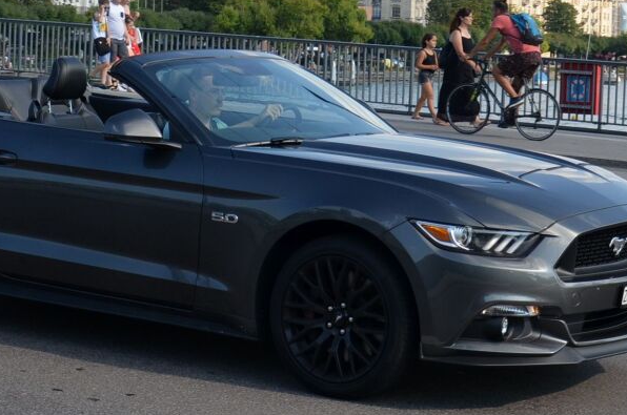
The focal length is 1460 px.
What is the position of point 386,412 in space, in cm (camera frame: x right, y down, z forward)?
(29, 81, 584)

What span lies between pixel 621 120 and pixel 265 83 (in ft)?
56.4

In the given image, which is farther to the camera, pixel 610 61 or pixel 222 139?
pixel 610 61

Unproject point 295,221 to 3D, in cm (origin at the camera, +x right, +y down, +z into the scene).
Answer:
(-7, 6, 599)

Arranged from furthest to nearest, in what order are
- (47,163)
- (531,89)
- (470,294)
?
(531,89) → (47,163) → (470,294)

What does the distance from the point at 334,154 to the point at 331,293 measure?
666 mm

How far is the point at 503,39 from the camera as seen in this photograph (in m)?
21.1

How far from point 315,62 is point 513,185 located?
20503 mm

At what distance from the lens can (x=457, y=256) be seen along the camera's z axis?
223 inches

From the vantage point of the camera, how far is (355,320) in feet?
19.4

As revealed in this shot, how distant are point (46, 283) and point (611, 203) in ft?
8.49

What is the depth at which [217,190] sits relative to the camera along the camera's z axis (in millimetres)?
6233

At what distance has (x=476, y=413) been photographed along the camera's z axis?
19.3 ft

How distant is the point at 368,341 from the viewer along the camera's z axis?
5.88m

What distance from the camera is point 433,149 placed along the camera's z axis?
6.56 metres

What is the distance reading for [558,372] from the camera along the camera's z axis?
6.58 metres

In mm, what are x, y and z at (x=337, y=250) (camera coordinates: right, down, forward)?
(96, 173, 5902)

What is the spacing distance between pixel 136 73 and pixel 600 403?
8.35 ft

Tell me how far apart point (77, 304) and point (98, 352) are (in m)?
0.27

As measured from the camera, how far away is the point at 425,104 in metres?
25.2

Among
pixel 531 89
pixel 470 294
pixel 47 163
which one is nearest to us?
pixel 470 294

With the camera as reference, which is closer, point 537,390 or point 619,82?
point 537,390
